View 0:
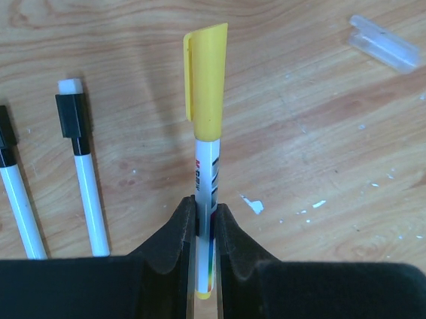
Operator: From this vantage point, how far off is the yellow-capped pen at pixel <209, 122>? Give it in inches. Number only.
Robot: 4.4
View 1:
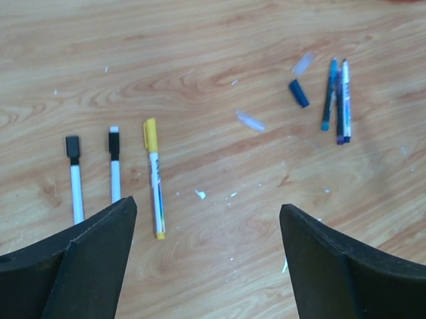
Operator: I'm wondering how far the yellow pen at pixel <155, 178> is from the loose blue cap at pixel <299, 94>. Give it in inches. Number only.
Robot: 9.1
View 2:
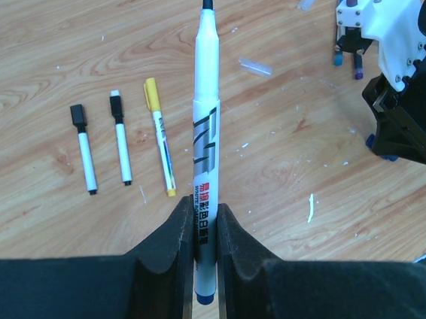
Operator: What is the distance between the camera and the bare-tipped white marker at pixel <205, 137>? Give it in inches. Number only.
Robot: 4.3
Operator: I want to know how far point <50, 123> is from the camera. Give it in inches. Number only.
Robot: 13.3
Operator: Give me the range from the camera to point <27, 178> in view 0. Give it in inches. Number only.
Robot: 6.7
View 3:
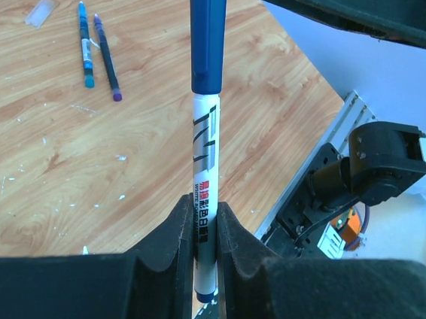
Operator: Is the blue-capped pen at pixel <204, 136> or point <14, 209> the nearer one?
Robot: blue-capped pen at pixel <204, 136>
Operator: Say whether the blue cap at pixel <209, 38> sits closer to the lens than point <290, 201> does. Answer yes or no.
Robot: yes
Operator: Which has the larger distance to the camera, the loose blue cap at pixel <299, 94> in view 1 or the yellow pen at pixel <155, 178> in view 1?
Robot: loose blue cap
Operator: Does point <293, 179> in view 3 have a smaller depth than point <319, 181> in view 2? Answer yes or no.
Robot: no
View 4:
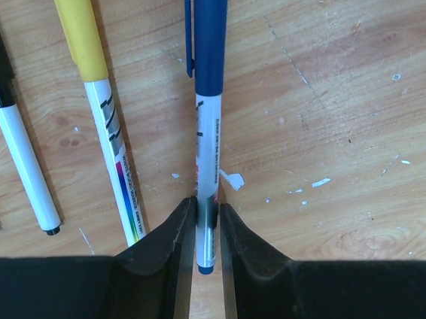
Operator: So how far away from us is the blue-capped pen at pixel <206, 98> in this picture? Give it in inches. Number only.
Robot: 3.9
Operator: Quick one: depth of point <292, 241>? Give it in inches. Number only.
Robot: 6.2
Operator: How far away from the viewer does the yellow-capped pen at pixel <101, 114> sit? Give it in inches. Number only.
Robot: 4.8
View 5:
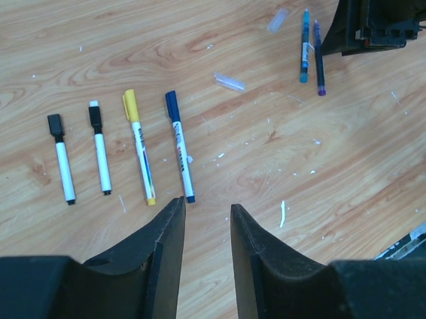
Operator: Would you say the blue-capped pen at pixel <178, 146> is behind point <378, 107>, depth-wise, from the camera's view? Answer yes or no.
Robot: no
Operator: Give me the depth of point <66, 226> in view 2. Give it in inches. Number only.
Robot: 12.5
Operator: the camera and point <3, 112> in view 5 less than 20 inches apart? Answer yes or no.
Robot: yes
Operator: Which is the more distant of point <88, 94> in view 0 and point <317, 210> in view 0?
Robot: point <317, 210> in view 0
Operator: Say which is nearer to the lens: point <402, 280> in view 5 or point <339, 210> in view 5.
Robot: point <402, 280> in view 5
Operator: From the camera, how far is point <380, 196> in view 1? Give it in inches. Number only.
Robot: 16.9
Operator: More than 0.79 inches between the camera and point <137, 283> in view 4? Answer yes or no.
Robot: yes
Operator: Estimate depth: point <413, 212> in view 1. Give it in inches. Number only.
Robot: 17.4
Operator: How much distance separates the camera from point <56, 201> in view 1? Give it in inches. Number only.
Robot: 12.3
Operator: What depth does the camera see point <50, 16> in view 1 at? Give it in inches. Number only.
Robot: 13.9
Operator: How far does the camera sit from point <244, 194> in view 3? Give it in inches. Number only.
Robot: 14.8
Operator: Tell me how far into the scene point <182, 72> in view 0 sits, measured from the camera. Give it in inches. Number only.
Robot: 6.5
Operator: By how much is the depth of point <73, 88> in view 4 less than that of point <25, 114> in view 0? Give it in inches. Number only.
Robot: 1.4
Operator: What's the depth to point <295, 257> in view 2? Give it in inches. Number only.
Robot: 13.1
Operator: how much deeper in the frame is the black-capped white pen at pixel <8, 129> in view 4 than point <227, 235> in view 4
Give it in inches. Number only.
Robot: 1.2
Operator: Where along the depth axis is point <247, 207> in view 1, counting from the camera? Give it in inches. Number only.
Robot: 14.6
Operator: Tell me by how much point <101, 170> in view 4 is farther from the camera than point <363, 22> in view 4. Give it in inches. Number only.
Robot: 1.3
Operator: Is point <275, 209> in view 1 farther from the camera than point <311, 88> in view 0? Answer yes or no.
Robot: yes
